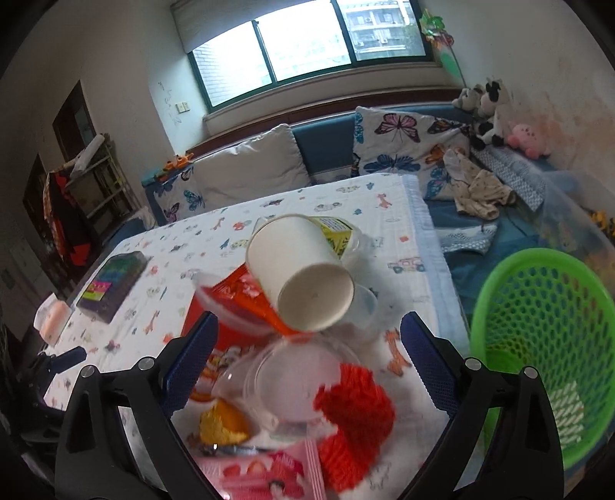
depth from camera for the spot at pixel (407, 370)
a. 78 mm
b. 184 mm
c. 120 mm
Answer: b
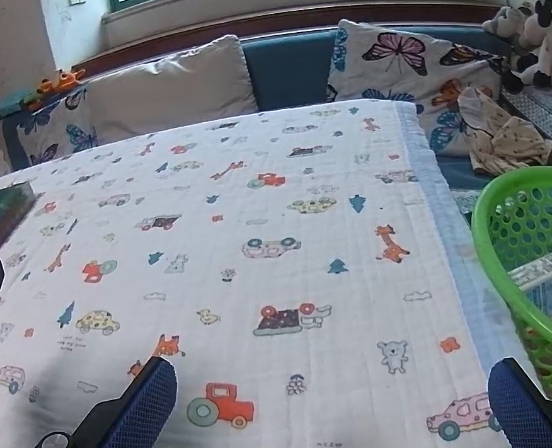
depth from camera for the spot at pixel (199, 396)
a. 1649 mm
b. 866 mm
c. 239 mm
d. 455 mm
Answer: c
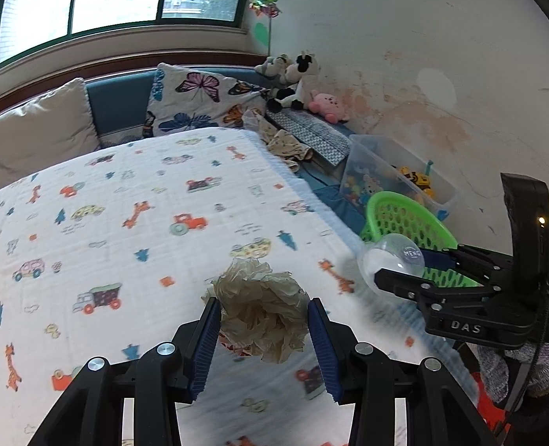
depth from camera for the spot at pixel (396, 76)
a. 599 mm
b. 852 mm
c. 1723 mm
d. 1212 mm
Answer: b
